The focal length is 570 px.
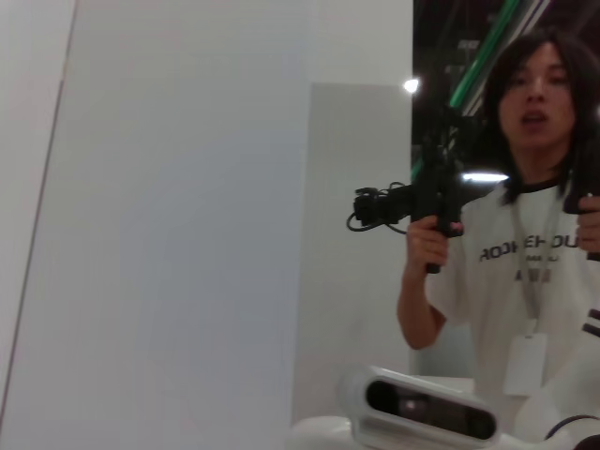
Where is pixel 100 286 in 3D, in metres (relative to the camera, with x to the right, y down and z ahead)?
(-0.274, 0.083, 0.814)

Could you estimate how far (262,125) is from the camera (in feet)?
3.040

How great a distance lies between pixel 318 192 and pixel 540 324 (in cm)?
100.5

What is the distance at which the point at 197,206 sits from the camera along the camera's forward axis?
2.852ft

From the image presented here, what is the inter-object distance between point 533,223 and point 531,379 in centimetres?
31.1

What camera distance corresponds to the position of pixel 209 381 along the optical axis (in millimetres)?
799

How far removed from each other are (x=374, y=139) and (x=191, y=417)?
149.0 cm

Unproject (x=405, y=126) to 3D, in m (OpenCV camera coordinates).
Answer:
(0.415, -0.378, 2.129)

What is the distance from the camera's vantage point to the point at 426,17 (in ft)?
19.578

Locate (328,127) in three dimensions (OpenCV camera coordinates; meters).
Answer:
(0.127, -0.365, 2.086)

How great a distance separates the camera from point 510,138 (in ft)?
3.871

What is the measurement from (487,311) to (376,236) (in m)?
0.742

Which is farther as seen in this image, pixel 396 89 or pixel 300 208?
pixel 396 89

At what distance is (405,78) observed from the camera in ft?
7.474

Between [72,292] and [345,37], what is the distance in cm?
181.5

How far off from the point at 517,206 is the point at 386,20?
142.7 cm

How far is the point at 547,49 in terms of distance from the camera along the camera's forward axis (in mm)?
1108

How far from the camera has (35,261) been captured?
81.4cm

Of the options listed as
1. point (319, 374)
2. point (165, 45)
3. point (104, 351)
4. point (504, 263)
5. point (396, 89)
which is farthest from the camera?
point (396, 89)

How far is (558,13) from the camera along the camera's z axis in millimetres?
4586

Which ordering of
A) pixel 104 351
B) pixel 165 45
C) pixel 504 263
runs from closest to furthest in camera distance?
pixel 104 351 < pixel 165 45 < pixel 504 263

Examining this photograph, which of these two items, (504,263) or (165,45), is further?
(504,263)

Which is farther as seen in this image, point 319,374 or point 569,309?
point 319,374
